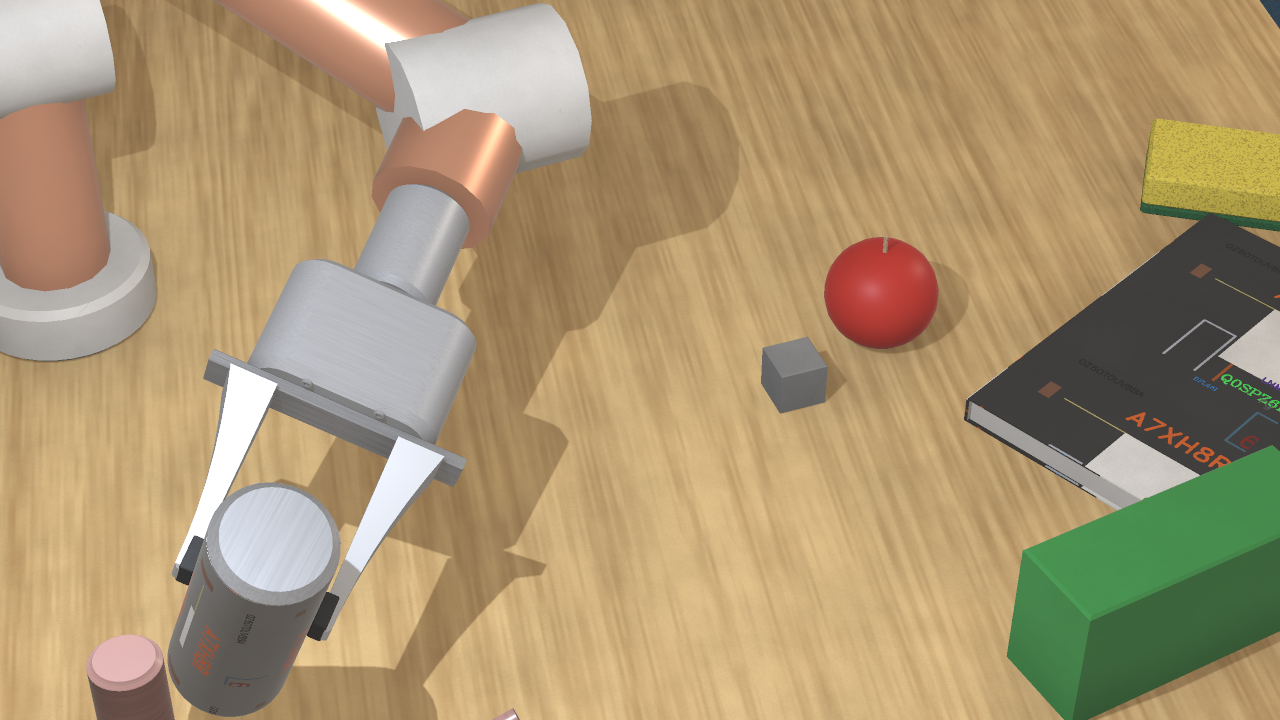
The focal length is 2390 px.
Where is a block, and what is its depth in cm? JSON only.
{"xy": [794, 375], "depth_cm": 124.7}
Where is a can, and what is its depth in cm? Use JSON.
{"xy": [252, 598], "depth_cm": 93.0}
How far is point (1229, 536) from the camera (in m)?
1.09
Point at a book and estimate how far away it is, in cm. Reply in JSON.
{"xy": [1152, 372], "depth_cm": 126.4}
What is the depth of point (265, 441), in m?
1.24
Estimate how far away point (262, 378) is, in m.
1.03
